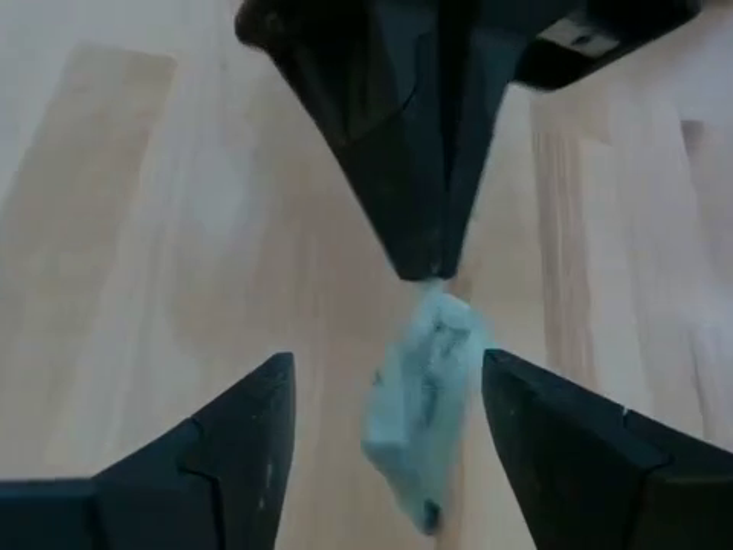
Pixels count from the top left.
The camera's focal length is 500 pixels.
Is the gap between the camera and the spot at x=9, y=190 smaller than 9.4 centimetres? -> No
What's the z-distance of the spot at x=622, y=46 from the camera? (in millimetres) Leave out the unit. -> 158
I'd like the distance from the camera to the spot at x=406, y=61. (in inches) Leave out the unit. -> 3.9
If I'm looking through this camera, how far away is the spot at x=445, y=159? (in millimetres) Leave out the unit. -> 105
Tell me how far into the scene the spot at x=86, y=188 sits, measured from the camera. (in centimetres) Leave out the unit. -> 20.1
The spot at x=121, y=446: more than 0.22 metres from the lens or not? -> No
